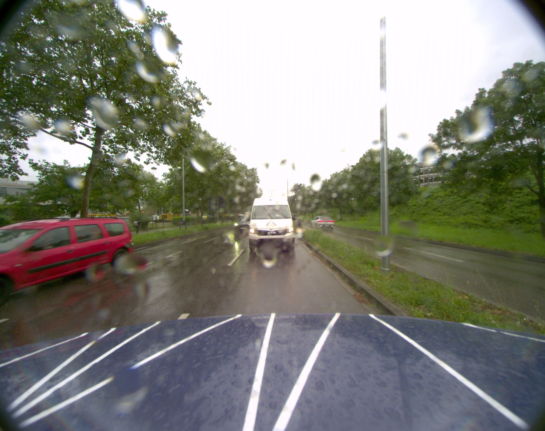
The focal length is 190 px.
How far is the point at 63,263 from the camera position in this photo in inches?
180

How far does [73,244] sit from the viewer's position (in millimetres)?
4871

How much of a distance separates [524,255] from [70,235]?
15.4 metres

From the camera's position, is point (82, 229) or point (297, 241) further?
point (297, 241)

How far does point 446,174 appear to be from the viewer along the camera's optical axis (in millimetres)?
12329

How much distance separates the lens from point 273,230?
25.7 feet

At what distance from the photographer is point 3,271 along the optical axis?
3.58 metres

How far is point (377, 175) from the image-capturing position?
22.0 metres

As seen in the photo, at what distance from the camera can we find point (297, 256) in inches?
304

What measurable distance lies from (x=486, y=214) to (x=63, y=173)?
4360cm

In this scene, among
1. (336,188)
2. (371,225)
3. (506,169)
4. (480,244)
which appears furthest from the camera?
(336,188)

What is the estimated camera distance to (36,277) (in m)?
4.03

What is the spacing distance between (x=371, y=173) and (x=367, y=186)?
6.11ft

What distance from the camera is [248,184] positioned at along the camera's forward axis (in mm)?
47178

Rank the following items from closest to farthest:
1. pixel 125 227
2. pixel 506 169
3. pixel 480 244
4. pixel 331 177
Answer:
1. pixel 125 227
2. pixel 506 169
3. pixel 480 244
4. pixel 331 177

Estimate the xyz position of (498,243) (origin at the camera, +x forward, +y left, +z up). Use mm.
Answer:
(9606, -11261, -1277)

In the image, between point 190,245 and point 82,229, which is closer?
point 82,229

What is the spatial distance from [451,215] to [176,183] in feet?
101

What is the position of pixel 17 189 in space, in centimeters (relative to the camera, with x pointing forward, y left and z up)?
(5064, 6769, 738)

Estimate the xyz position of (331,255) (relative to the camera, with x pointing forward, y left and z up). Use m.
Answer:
(6.81, -2.07, -1.36)

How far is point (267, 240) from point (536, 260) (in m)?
9.95

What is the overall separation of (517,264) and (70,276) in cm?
1535

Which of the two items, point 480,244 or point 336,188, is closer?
point 480,244
